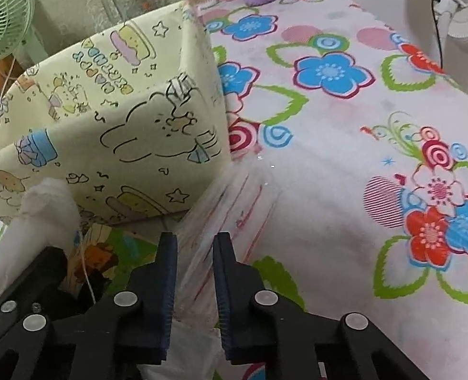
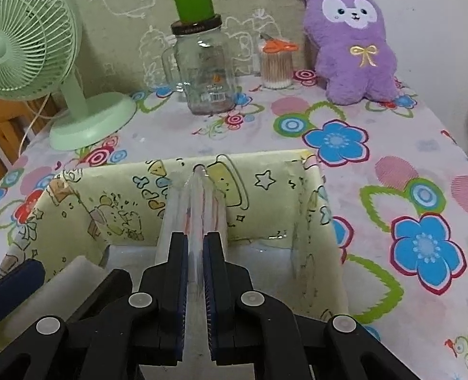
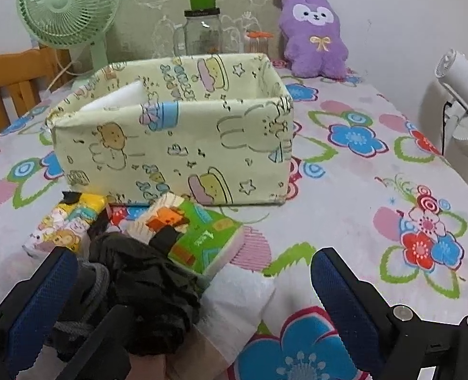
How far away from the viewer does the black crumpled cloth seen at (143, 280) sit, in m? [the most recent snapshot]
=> 0.146 meters
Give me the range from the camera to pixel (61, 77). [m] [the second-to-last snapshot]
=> 0.334 meters
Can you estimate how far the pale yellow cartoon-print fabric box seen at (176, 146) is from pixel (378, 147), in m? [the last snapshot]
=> 0.256 meters
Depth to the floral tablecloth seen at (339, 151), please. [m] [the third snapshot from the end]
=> 0.204 meters
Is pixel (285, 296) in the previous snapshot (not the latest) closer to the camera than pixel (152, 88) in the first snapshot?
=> no
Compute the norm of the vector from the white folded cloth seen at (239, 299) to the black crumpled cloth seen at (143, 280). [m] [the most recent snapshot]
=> 0.058 meters
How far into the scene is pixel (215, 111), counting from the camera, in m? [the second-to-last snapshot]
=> 0.422 meters
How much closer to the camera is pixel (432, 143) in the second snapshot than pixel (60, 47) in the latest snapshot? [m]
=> 0.138 meters
